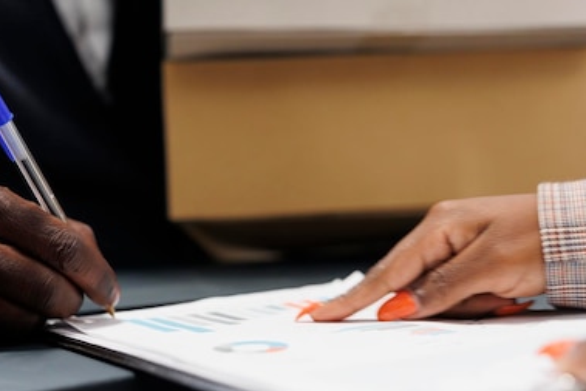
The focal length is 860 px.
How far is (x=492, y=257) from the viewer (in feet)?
1.57

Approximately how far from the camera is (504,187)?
788 millimetres

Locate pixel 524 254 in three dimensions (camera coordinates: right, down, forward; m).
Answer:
(0.13, 0.03, 0.49)

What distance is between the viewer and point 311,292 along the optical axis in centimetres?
56

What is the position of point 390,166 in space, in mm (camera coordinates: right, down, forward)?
(86, -26, 773)

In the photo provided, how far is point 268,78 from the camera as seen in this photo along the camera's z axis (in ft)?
2.47

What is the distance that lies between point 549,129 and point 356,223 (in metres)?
0.20

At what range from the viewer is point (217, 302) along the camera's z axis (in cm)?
53

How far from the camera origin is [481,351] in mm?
336

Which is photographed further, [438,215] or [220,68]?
[220,68]

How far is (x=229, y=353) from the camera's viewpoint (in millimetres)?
347

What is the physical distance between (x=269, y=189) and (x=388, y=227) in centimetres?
15

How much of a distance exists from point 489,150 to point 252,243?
247mm

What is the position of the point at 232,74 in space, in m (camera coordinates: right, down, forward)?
(-0.05, -0.11, 0.75)

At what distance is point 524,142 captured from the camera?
80 cm

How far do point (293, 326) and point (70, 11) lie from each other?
20.9 inches

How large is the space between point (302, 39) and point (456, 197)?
197 mm

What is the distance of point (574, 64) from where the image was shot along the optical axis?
2.66 ft

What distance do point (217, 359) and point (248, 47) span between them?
0.45m

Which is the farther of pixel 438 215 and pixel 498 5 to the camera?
pixel 498 5
